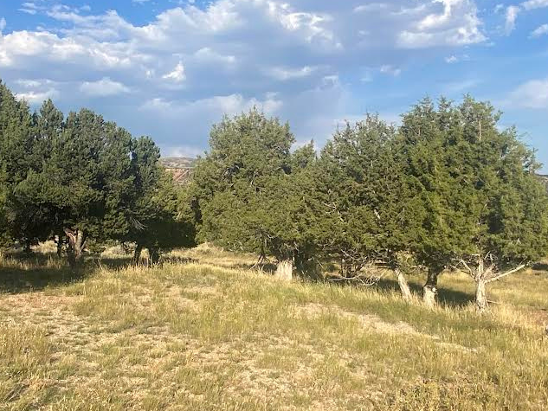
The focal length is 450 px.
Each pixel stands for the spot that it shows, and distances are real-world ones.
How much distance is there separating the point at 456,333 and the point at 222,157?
1701 cm

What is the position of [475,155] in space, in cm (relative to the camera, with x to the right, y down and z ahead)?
(709, -181, 1652)

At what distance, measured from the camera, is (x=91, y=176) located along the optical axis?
736 inches

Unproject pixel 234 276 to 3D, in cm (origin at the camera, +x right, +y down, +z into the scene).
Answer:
(-178, 308, 2002)

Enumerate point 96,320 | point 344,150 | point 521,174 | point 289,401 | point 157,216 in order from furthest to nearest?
point 157,216 > point 344,150 > point 521,174 > point 96,320 > point 289,401

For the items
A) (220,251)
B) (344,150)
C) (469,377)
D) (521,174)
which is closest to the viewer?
(469,377)

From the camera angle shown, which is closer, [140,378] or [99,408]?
[99,408]

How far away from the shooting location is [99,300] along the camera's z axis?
41.4ft

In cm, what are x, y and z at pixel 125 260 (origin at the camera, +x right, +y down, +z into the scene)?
(-877, 320, 2648)

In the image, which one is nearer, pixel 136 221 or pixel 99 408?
pixel 99 408

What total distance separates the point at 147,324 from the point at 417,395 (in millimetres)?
6306

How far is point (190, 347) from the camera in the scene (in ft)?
31.1

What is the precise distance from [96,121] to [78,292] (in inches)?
361

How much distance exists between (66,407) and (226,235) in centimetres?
1658

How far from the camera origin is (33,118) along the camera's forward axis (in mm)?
21268

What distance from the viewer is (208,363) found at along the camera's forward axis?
336 inches

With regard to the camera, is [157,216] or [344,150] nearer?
[344,150]

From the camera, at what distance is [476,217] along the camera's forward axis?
16151mm

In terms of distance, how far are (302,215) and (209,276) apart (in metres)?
4.88

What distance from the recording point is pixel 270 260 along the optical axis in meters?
31.7

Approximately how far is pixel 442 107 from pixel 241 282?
426 inches

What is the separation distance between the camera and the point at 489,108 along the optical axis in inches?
664

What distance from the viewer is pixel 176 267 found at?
20831 millimetres
